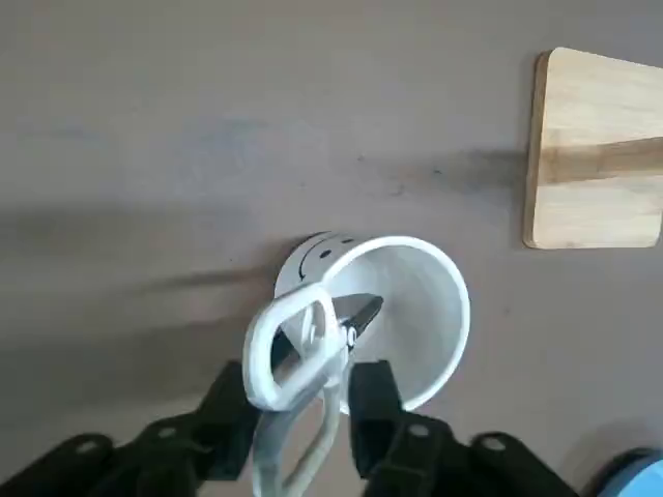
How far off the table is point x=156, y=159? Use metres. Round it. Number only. 0.00
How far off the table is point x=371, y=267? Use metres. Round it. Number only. 0.03
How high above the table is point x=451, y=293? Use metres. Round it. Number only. 0.09
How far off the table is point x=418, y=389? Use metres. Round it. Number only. 0.09
